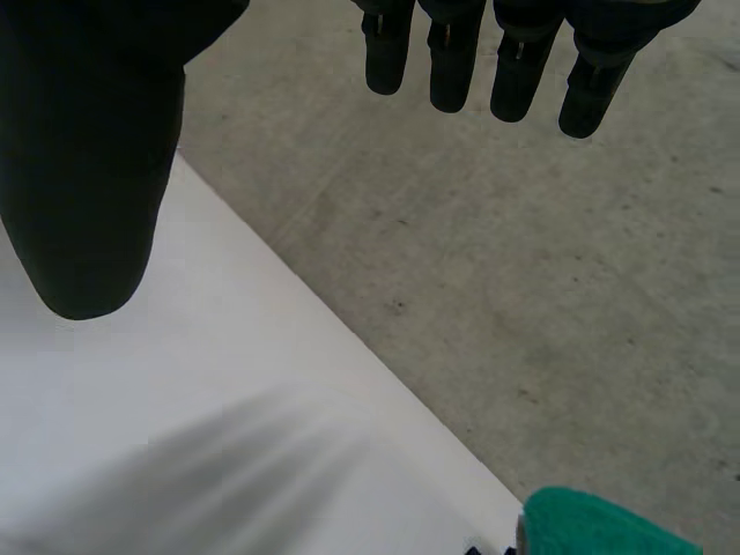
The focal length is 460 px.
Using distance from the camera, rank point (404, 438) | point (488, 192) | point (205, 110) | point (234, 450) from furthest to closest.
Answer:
point (205, 110), point (488, 192), point (404, 438), point (234, 450)

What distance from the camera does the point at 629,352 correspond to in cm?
56.2

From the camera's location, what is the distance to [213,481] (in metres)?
0.260

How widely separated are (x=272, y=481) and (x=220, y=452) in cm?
4.0

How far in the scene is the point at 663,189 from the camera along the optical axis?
0.554m

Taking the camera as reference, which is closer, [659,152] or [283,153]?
[659,152]

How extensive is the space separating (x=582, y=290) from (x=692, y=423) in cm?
20.0

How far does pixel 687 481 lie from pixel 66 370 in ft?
2.148

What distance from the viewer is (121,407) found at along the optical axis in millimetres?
256

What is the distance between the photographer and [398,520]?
35.9cm

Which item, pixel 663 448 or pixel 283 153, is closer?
pixel 663 448

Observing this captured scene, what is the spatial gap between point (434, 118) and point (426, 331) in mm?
300

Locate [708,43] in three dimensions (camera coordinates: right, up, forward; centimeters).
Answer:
(41.1, 27.7, 54.2)

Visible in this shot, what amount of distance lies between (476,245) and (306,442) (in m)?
0.371

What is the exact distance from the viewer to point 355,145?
67.6cm

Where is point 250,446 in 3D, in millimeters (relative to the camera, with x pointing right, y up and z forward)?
(-78, -117, 306)

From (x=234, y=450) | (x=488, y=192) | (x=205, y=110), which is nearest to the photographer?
(x=234, y=450)

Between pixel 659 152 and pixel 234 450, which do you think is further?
pixel 659 152

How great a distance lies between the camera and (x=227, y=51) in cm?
74.5

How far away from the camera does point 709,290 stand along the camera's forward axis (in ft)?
1.764

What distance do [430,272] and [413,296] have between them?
4.2 centimetres

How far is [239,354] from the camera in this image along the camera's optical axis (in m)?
0.391

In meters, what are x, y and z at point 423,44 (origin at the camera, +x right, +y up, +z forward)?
(0.082, 0.328, 0.647)
